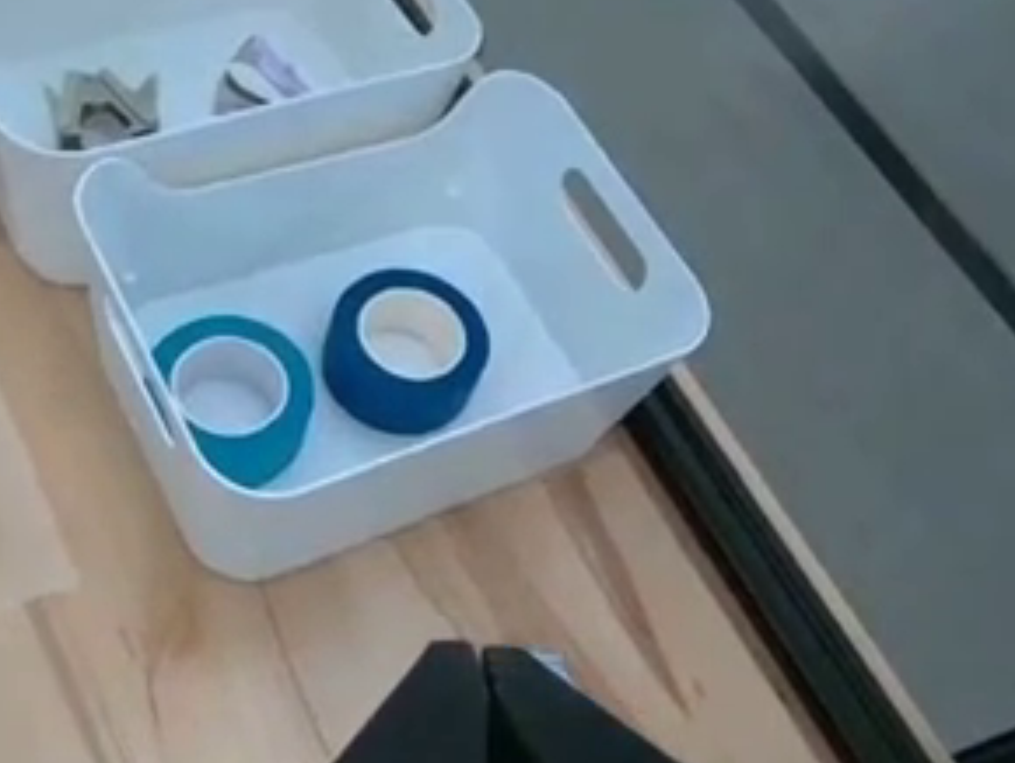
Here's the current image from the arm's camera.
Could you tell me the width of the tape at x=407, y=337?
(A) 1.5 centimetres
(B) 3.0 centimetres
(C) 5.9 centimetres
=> (C)
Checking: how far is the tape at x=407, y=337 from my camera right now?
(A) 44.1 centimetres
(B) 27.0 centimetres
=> (A)
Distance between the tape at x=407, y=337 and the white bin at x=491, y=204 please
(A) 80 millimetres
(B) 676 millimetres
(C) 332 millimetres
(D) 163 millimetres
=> (A)
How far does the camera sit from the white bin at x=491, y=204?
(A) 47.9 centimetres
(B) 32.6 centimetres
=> (A)
